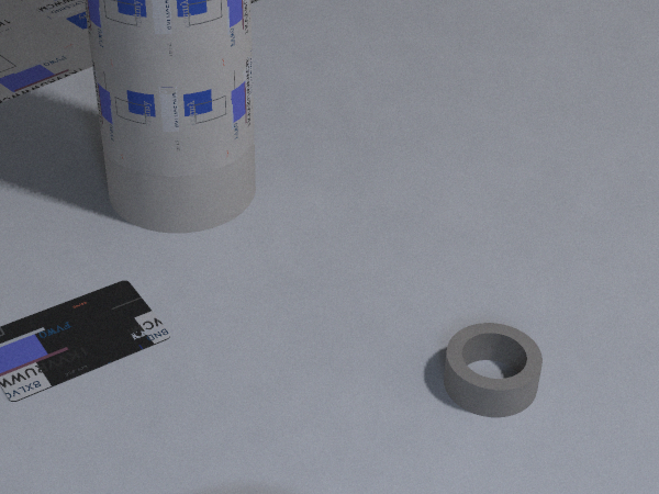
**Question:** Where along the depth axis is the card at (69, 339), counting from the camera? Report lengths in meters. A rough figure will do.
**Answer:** Roughly 0.58 metres.

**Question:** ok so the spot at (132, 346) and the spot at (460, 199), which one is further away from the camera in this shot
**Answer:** The spot at (460, 199).

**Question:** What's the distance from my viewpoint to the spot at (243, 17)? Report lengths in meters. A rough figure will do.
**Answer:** It's about 0.60 metres away.

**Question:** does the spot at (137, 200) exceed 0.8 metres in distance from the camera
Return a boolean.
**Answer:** False

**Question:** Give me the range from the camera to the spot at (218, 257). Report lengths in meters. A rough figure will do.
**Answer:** It's 0.64 metres away.

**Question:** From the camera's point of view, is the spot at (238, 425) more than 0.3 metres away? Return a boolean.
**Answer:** True

